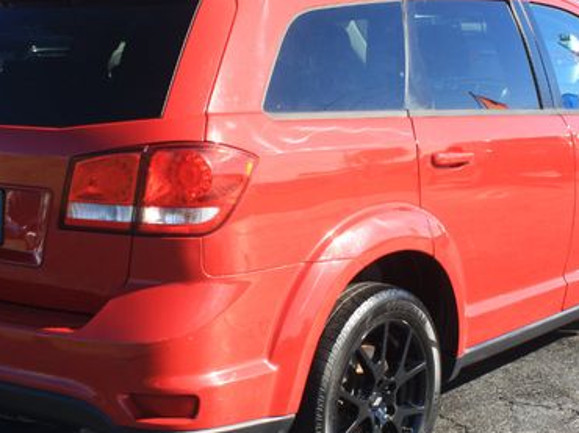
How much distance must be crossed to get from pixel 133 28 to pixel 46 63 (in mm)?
297

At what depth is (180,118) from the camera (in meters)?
3.05

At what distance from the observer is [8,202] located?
322 centimetres

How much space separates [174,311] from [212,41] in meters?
0.78

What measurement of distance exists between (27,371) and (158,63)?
0.96m

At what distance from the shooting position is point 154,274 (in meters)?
3.02

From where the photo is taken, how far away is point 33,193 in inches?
124

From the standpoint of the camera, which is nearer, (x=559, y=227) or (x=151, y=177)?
(x=151, y=177)

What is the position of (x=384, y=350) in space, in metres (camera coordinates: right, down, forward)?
(0.31, 0.45, 3.63)

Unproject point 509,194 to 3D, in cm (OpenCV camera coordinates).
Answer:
(83, -8, 414)

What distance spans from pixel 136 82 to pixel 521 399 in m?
2.41

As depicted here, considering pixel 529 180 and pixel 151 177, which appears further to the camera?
pixel 529 180

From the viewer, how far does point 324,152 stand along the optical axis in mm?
3346

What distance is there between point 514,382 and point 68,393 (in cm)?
247

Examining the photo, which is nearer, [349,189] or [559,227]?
[349,189]

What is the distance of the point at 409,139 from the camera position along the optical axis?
368 cm

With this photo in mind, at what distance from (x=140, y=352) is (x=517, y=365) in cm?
266

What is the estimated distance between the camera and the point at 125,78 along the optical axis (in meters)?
3.17

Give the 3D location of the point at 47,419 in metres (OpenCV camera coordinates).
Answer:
(-0.70, 0.58, 3.15)

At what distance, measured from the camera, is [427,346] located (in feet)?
12.4

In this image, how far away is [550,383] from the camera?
490cm
